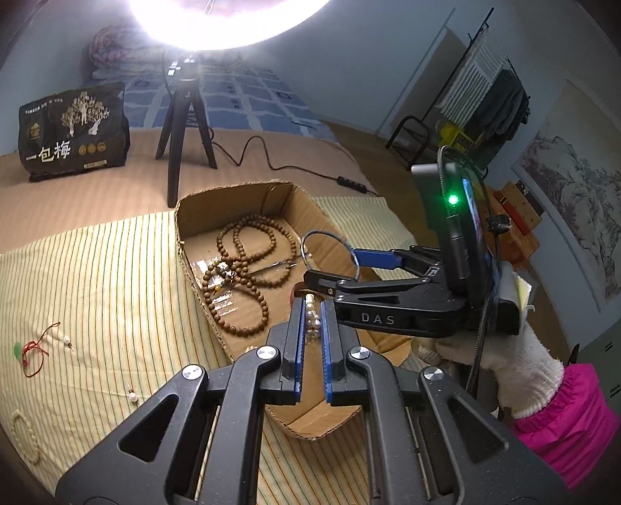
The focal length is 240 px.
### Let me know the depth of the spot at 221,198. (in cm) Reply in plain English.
Somewhere near 26.3 centimetres.

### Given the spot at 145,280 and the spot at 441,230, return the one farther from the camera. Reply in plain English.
The spot at 145,280.

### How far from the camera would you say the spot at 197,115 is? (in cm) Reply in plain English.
Approximately 28.3 centimetres.

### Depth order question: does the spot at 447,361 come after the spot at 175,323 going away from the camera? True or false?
false

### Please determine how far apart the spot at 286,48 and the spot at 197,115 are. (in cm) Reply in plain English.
135.8 centimetres or so.

